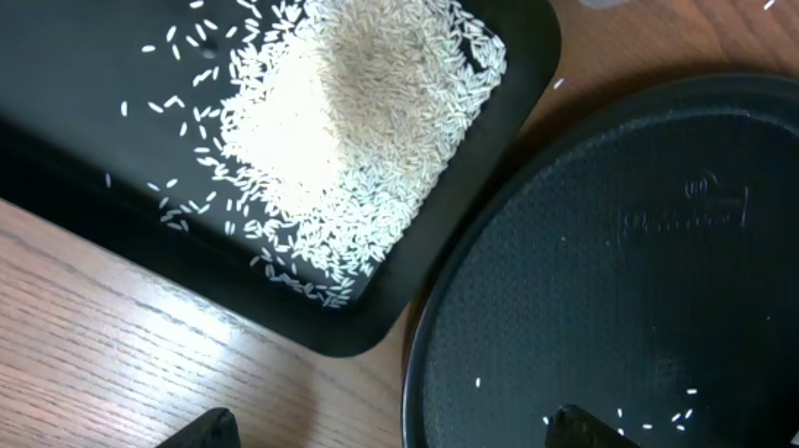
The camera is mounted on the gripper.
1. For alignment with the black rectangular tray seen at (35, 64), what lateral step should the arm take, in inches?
left 6.2
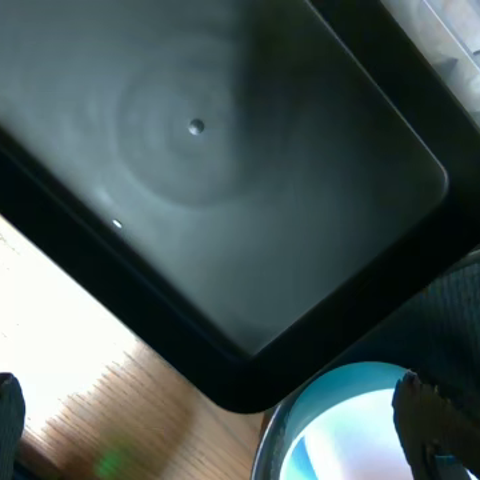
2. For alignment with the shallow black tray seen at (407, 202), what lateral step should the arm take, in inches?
right 4.4
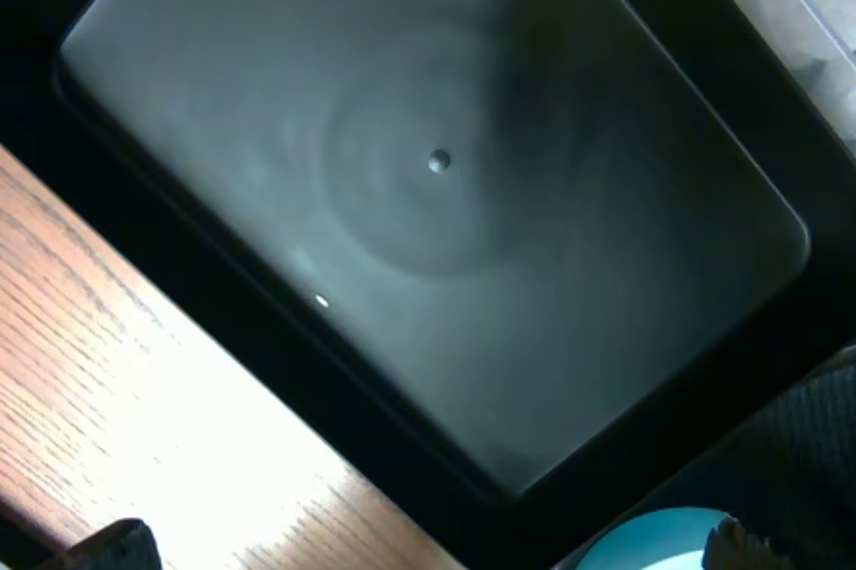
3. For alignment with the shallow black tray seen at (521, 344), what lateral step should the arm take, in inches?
right 1.4
